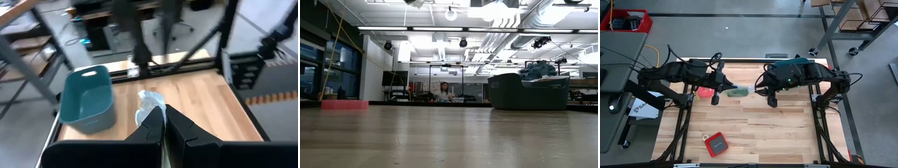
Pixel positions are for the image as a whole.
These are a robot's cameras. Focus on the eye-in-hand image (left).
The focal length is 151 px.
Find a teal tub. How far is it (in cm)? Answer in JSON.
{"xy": [88, 100], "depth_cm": 70.1}
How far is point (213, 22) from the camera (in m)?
2.873
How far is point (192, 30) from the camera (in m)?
2.729
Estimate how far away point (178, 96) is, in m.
0.659
